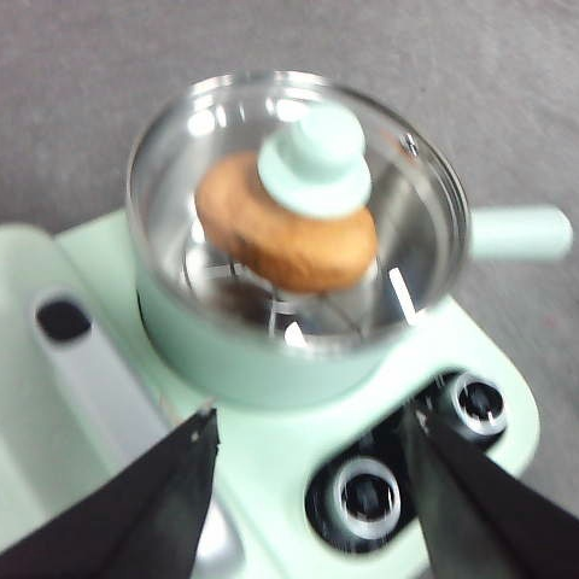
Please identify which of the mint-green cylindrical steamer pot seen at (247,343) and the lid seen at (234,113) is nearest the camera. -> The mint-green cylindrical steamer pot is closer.
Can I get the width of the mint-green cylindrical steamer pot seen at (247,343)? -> Somewhere near 17.1cm.
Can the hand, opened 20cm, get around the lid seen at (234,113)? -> Yes.
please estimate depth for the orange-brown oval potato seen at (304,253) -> About 24.8cm from the camera.
